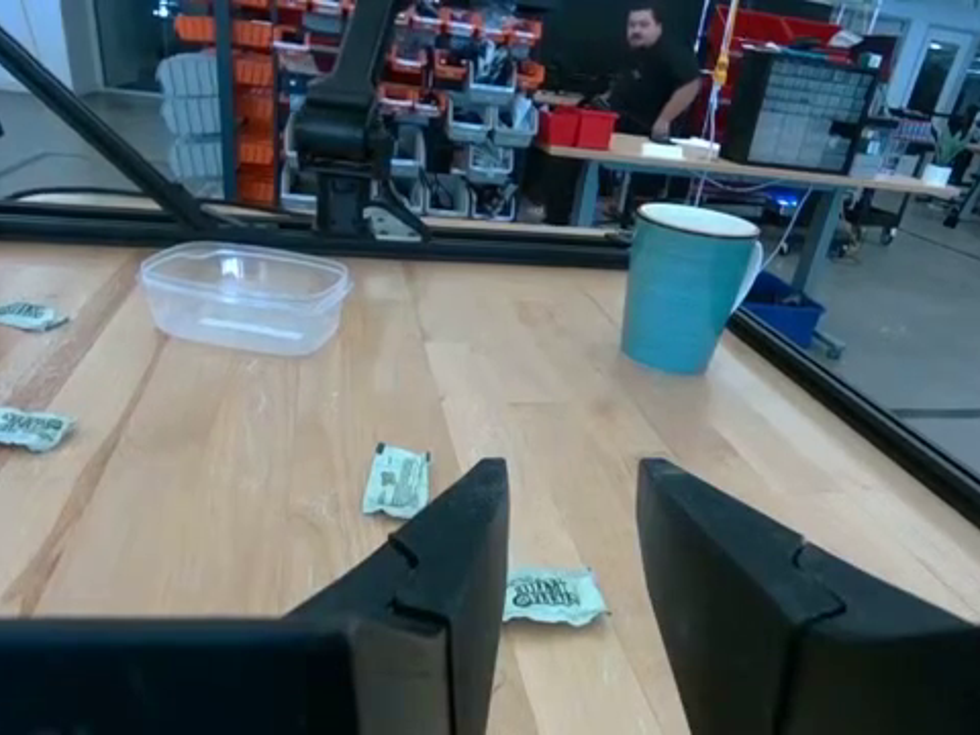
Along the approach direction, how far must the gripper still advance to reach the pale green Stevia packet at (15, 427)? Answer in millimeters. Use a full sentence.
The pale green Stevia packet at (15, 427) lies ahead of the gripper tips, along the gripper axis, by 226 millimeters.
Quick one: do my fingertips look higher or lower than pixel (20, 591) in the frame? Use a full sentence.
The fingertips are higher in the frame.
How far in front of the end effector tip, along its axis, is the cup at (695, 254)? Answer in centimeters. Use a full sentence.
Along the tool axis, the cup at (695, 254) sits beyond the tool tip by 39.0 centimeters.
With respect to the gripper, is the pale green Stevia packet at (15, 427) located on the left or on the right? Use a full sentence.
Relative to the gripper, the pale green Stevia packet at (15, 427) is on the left.
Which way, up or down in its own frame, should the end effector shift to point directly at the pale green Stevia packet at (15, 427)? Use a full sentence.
For pointing at the pale green Stevia packet at (15, 427), the required vertical shift in the gripper frame is down.
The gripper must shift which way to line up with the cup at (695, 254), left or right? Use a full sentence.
To bring the tool in line with the cup at (695, 254), nudge it right.
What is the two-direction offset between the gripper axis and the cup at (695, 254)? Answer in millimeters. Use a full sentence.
Aligning the claw with the cup at (695, 254) in gripper coordinates takes 128 millimeters right and 35 millimeters down.
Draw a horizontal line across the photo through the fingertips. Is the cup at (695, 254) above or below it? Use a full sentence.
The cup at (695, 254) appears above the fingertips in the photo.
